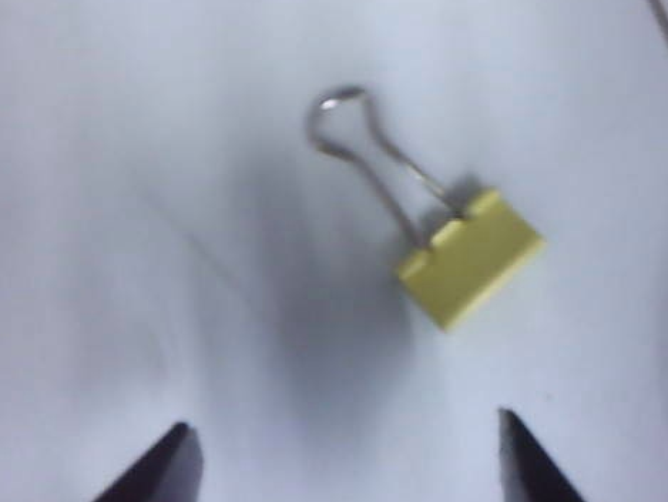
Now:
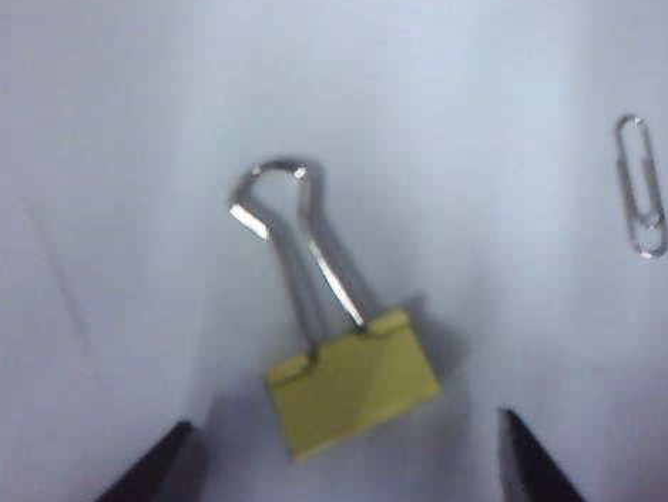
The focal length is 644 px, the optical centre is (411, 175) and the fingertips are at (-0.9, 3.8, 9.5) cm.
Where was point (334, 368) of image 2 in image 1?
[451, 252]
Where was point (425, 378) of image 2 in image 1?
[531, 237]
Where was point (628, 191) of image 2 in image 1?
[660, 12]
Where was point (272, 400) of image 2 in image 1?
[410, 291]
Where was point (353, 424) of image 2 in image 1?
[484, 289]
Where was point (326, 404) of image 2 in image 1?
[455, 283]
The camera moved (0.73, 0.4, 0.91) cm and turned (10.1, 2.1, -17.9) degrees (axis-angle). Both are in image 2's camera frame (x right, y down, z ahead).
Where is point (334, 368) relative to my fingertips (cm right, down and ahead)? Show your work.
Match in image 1: (451, 252)
Lens distortion: small
With the camera's turn undone = (451, 252) rotated by (-10.1, -2.1, 17.9) degrees = (384, 374)
Disparity in x = 384 - 334 = 50 px
Pixels from centre = 384 - 411 = -27 px
Depth = (focal length · move right - pixels from centre · move ahead) / disparity = (644 · 0.73 - (-27) · 0.91) / 50 = (470.12 - (-24.57)) / 50 = 494.69 / 50 = 9.9 cm
Right of the camera = (x - centre x) · depth / focal length = (334 - 411) · 9.9 / 644 = -1.2 cm
Down from the camera = (y - centre y) · depth / focal length = (368 - 175) · 9.9 / 644 = 3.0 cm
From the fingertips = (right, down, depth) - fingertips = (-1.2, 3.0, 9.9) - (-0.9, 3.8, 9.5) = (-0.3, -0.8, 0.4) cm
Between the fingers? maybe
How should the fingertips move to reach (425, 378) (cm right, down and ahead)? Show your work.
Match in image 1: (531, 237)
Lens distortion: small
With the camera's turn undone = (531, 237) rotated by (-10.1, -2.1, 17.9) degrees = (468, 384)
Disparity in x = 468 - 425 = 43 px
Pixels from centre = 468 - 411 = 57 px
Depth = (focal length · move right - pixels from centre · move ahead) / disparity = (644 · 0.73 - 57 · 0.91) / 43 = (470.12 - 51.87) / 43 = 418.25 / 43 = 9.7 cm
Right of the camera = (x - centre x) · depth / focal length = (425 - 411) · 9.7 / 644 = 0.2 cm
Down from the camera = (y - centre y) · depth / focal length = (378 - 175) · 9.7 / 644 = 3.1 cm
From the fingertips = (right, down, depth) - fingertips = (0.2, 3.1, 9.7) - (-0.9, 3.8, 9.5) = (1.1, -0.7, 0.2) cm
Between the fingers? maybe
